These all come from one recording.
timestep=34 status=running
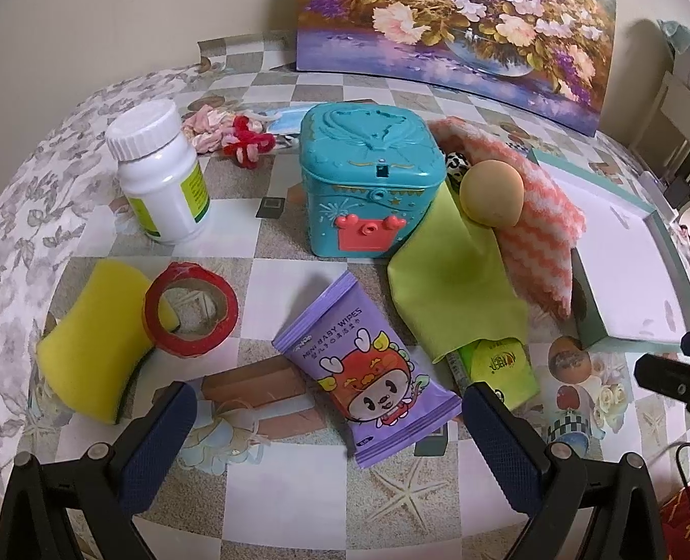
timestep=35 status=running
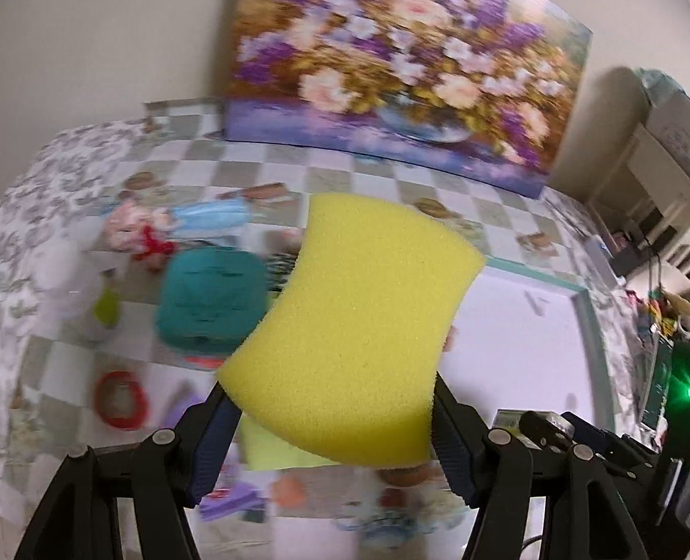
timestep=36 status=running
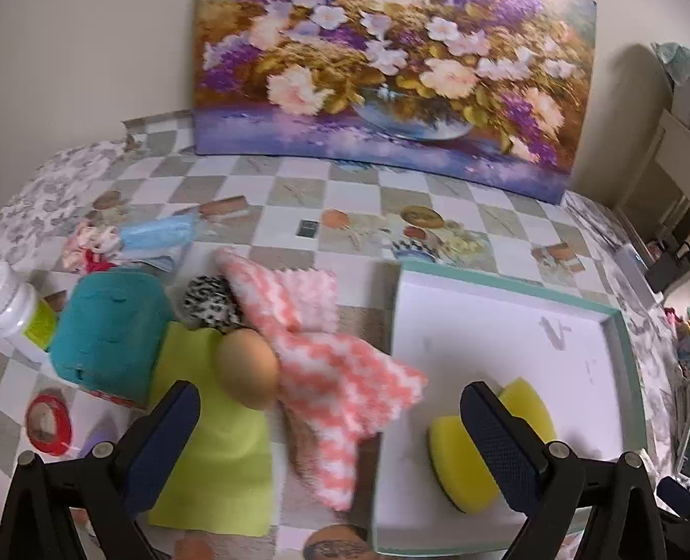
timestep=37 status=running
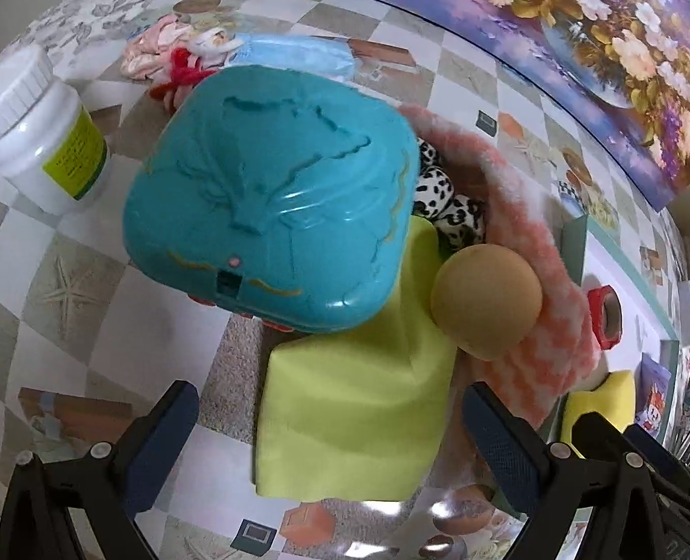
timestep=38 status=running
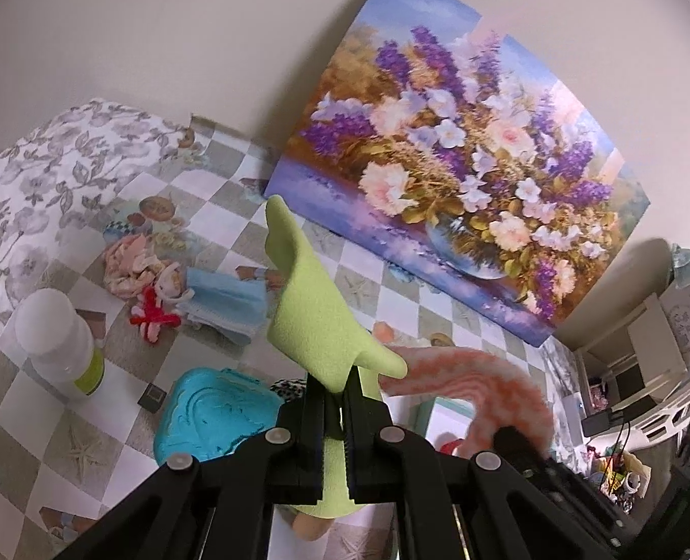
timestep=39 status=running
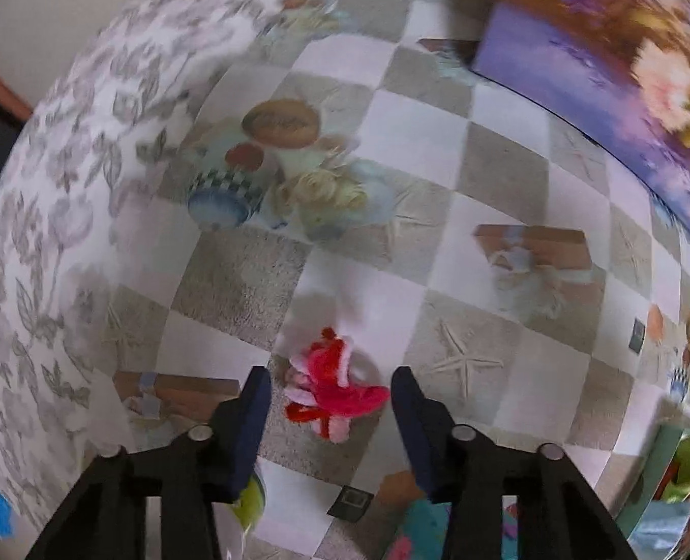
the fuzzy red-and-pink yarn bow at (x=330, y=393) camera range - 13 centimetres
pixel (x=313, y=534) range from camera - 14 centimetres
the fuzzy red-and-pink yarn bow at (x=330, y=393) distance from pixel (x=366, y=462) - 6 centimetres
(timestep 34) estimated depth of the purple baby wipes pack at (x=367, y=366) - 15 centimetres
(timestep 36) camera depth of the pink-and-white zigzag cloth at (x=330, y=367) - 17 centimetres
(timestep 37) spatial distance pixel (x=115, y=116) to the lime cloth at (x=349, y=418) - 25 centimetres
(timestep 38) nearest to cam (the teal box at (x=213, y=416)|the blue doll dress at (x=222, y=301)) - the teal box
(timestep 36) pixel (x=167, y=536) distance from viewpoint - 14 centimetres
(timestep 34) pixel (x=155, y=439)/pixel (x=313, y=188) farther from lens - pixel (x=313, y=188)
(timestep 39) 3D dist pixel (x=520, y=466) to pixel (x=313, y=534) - 15 centimetres
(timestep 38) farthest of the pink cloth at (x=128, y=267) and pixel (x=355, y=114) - pixel (x=355, y=114)
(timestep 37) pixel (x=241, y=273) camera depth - 7 centimetres
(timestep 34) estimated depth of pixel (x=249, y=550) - 11 centimetres
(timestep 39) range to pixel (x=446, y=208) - 17 centimetres
